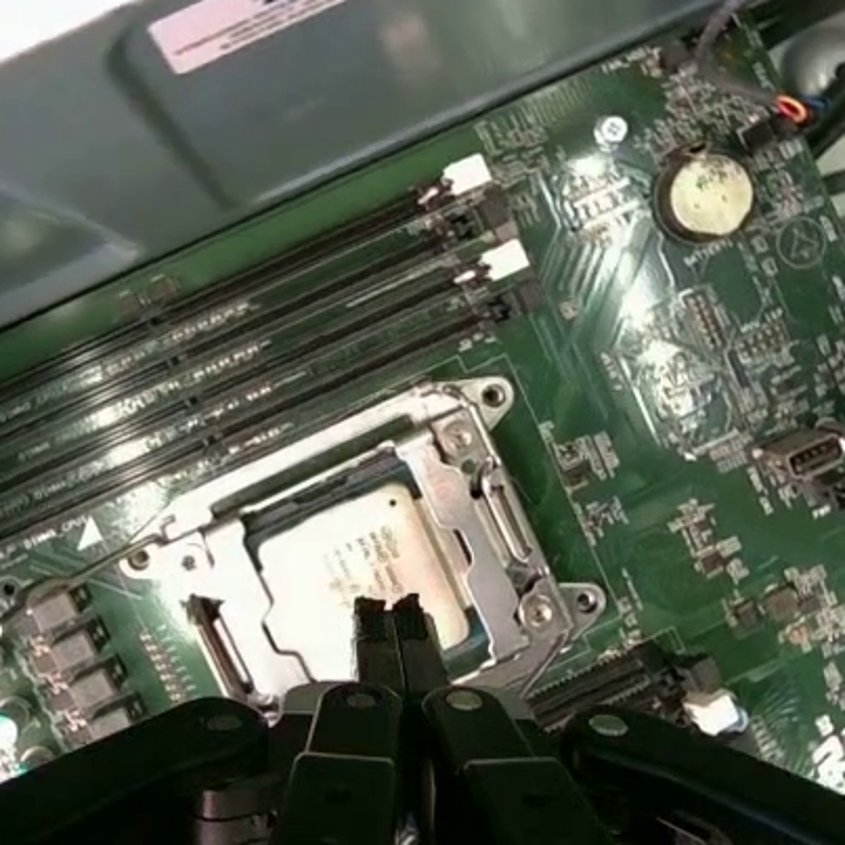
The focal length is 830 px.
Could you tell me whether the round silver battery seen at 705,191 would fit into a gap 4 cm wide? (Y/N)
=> Y
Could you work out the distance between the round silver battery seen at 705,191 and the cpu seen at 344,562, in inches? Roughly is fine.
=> 5
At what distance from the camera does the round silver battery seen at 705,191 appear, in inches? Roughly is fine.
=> 8
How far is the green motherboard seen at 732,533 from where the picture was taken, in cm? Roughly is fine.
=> 21
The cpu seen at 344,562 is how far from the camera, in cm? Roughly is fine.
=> 20
